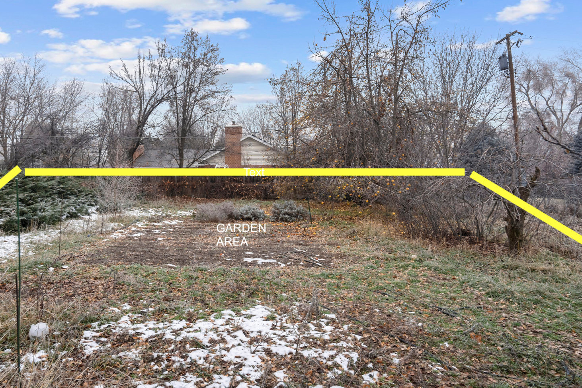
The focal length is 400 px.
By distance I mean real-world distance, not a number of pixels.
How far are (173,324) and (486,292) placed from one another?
4.65 meters

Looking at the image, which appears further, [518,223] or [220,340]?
[518,223]

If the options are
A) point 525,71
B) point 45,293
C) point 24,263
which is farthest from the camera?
point 525,71

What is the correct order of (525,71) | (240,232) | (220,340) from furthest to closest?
(525,71) > (240,232) > (220,340)

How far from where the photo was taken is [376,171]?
10212 mm

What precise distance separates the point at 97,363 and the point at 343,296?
11.5 ft

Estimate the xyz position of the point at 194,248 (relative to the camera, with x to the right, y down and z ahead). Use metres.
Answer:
(-2.29, 1.28, 9.45)

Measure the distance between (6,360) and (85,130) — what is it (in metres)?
25.9

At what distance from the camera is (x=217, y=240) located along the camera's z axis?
35.0 feet

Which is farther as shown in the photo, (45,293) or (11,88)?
(11,88)

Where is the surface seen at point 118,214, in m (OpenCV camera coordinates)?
(-6.20, 0.71, 14.08)

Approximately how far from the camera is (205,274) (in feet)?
23.0

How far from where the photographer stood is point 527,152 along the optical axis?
843 cm

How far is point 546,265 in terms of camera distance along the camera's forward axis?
7.69 meters

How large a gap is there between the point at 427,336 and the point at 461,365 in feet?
2.13

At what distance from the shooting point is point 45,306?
16.1 ft

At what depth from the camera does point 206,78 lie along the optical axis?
26.5 m

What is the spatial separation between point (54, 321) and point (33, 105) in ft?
88.9

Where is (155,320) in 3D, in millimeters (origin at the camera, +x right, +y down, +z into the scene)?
(-1690, 1560, 4952)

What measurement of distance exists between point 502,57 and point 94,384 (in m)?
18.5

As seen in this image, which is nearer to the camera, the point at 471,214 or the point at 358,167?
the point at 471,214

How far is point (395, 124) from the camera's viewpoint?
13.0 meters

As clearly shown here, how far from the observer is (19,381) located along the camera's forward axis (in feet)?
10.8
